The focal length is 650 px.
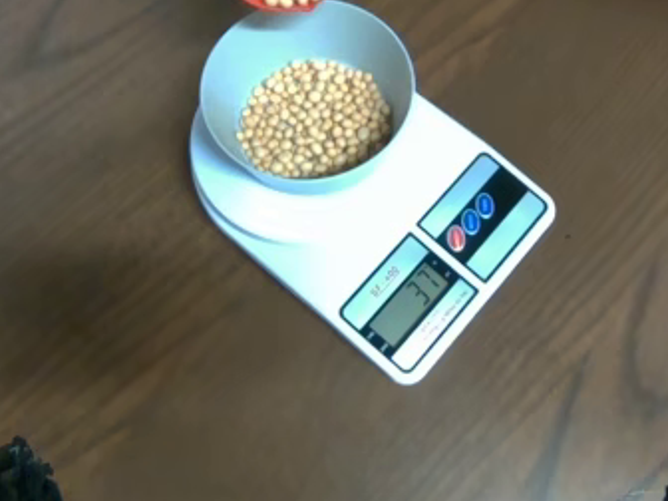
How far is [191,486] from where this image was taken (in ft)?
1.233

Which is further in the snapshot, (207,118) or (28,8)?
(28,8)

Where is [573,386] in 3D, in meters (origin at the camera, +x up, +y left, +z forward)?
(-0.082, -0.145, 0.382)

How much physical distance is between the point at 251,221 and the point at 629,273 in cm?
24.0

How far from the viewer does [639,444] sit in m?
0.368

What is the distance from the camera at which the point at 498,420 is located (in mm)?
378

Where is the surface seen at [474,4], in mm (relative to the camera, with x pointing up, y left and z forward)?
(184, -105, 482)

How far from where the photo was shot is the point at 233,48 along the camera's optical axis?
1.264 ft

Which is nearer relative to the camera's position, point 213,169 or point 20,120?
point 213,169

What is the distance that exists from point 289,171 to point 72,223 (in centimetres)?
15.9

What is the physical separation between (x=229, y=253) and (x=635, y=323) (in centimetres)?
26.1

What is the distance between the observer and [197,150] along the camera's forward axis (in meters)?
0.405

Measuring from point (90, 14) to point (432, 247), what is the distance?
31.9cm

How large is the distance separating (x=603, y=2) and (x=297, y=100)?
0.254 metres

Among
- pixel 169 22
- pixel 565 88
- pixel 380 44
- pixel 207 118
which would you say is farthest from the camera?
pixel 169 22

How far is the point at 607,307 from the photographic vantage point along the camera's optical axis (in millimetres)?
397

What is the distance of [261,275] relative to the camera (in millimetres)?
418

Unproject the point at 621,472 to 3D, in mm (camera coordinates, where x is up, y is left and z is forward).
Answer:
(-129, -167, 364)

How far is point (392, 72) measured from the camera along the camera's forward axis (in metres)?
0.385

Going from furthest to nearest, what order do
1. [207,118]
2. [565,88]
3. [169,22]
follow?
[169,22] > [565,88] > [207,118]

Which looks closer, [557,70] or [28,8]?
[557,70]

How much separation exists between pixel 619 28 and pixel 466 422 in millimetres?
310

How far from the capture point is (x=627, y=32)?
0.467 m
